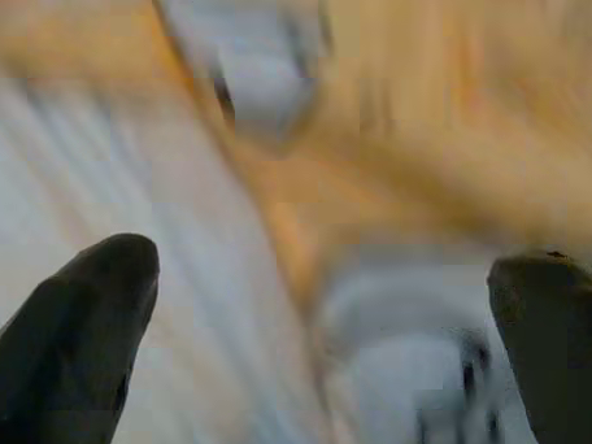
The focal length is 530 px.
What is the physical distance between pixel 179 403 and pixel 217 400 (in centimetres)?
1.4

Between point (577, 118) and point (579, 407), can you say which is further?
point (577, 118)

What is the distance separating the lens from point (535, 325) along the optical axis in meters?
0.09

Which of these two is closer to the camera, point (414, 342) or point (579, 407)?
point (579, 407)

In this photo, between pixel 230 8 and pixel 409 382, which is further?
pixel 230 8

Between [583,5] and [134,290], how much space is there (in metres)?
0.30

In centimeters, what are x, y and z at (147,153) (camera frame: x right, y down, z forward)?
(-6.7, -3.1, 23.5)

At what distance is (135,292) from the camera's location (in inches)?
3.60

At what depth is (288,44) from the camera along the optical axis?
0.26 metres

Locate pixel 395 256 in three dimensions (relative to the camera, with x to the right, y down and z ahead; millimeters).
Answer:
(41, 14, 219)

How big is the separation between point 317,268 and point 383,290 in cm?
2.8

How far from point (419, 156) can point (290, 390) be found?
113 millimetres

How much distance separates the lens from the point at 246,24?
0.862 feet

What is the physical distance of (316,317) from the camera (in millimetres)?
205

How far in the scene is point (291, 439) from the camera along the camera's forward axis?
20.4 cm

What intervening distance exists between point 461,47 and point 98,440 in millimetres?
256

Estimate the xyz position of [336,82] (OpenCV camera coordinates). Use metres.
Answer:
(0.018, -0.062, 0.233)

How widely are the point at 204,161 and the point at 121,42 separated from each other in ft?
0.30

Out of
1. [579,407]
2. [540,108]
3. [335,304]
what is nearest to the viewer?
[579,407]

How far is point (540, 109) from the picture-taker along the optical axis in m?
0.26

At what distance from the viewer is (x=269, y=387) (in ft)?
0.66

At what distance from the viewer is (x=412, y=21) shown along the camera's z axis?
0.901 feet

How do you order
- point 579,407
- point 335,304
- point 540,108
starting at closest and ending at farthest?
point 579,407 → point 335,304 → point 540,108
